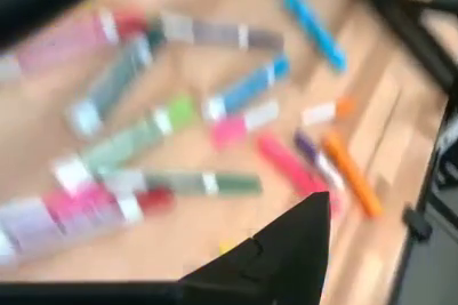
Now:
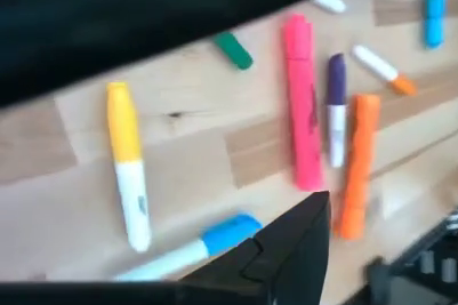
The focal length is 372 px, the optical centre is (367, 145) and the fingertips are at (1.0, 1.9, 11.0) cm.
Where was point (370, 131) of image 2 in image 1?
[345, 152]
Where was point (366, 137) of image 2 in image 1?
[345, 158]
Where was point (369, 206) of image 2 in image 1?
[377, 188]
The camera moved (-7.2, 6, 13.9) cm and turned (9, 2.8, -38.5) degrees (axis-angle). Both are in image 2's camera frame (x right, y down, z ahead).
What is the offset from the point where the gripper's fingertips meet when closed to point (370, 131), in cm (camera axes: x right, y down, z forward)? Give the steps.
Same point in image 1: (345, 152)
Lens distortion: small
With the camera's turn undone = (345, 152) rotated by (-9, -2.8, 38.5) degrees = (309, 185)
Shift in x = 309 - 370 = -61 px
Pixels from centre = 309 - 367 = -58 px
Depth = (focal length * move right - pixels from centre * move ahead) / shift = (372 * (-7.2) - (-58) * 13.9) / (-61) = (-2678.4 - (-806.2)) / (-61) = -1872.2 / (-61) = 30.7 cm
Right of the camera = (x - centre x) * depth / focal length = (370 - 367) * 30.7 / 372 = 0.2 cm
Down from the camera = (y - centre y) * depth / focal length = (131 - 145) * 30.7 / 372 = -1.2 cm
From the fingertips = (right, down, depth) - fingertips = (0.2, -1.2, 30.7) - (1.0, 1.9, 11.0) = (-0.8, -3.1, 19.7) cm
Would closing now pinch that exact spot? no
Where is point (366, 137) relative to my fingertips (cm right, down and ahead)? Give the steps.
Same point in image 1: (345, 158)
Lens distortion: small
With the camera's turn undone = (345, 158) rotated by (-9, -2.8, 38.5) degrees = (305, 190)
Shift in x = 305 - 366 = -61 px
Pixels from centre = 305 - 367 = -62 px
Depth = (focal length * move right - pixels from centre * move ahead) / shift = (372 * (-7.2) - (-62) * 13.9) / (-61) = (-2678.4 - (-861.8)) / (-61) = -1816.6 / (-61) = 29.8 cm
Right of the camera = (x - centre x) * depth / focal length = (366 - 367) * 29.8 / 372 = -0.1 cm
Down from the camera = (y - centre y) * depth / focal length = (137 - 145) * 29.8 / 372 = -0.6 cm
From the fingertips = (right, down, depth) - fingertips = (-0.1, -0.6, 29.8) - (1.0, 1.9, 11.0) = (-1.1, -2.5, 18.8) cm
Would closing now pinch that exact spot? no
